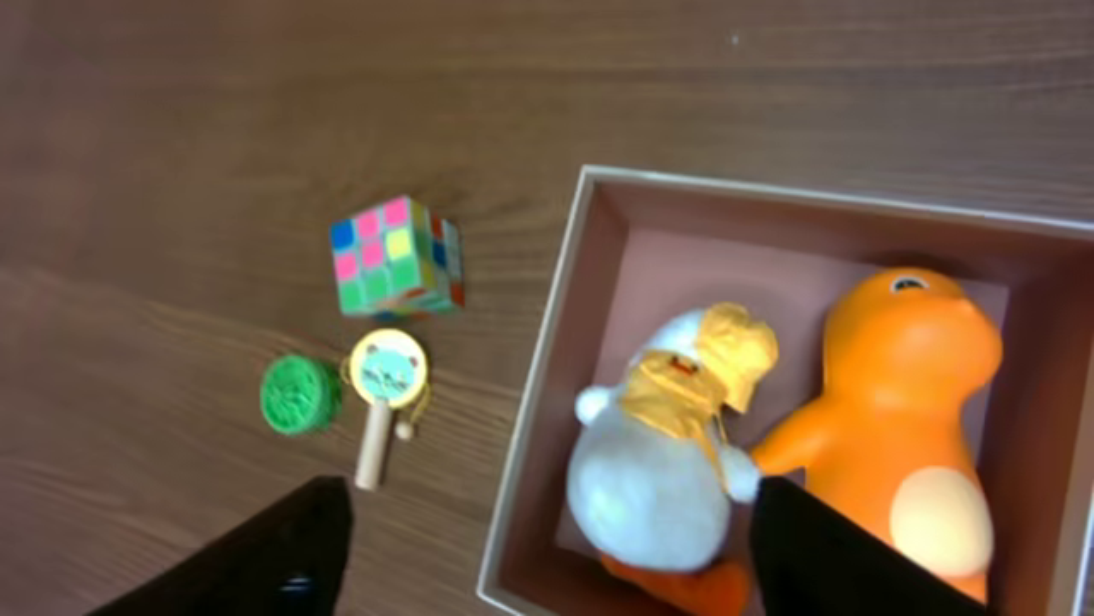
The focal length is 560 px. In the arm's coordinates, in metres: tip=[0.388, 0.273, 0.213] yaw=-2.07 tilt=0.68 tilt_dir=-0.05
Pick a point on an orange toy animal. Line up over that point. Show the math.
Orange toy animal: pixel (913, 344)
Where the gripper would land: (663, 446)
Error right in the image ≈ 0.097 m
Error up in the image ≈ 0.040 m
Image right, in the arm's axes = (cos(yaw), sin(yaw)) = (cos(-2.07), sin(-2.07)) = (-0.479, -0.878)
Image up, in the arm's axes = (-sin(yaw), cos(yaw)) = (0.878, -0.479)
Move = error right · image right + error up · image up = 0.097 · (-0.479, -0.878) + 0.040 · (0.878, -0.479) = (-0.011, -0.104) m
Goal = tip + move = (0.388, 0.273) + (-0.011, -0.104) = (0.377, 0.169) m
Length of the move = √((-0.011)² + (-0.104)²) = 0.105 m
Lined up already (within 0.02 m)? 0.105 ≥ 0.02, so no
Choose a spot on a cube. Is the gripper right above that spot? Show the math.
Cube: pixel (394, 242)
Where the gripper would land: (663, 446)
Error right in the image ≈ -0.152 m
Error up in the image ≈ 0.109 m
Image right, in the arm's axes = (cos(yaw), sin(yaw)) = (cos(-2.07), sin(-2.07)) = (-0.479, -0.878)
Image up, in the arm's axes = (-sin(yaw), cos(yaw)) = (0.878, -0.479)
Move = error right · image right + error up · image up = -0.152 · (-0.479, -0.878) + 0.109 · (0.878, -0.479) = (0.169, 0.081) m
Goal = tip + move = (0.388, 0.273) + (0.169, 0.081) = (0.557, 0.354) m
Length of the move = √(0.169² + 0.081²) = 0.187 m
Lined up (within 0.02 m)? 0.187 ≥ 0.02, so no
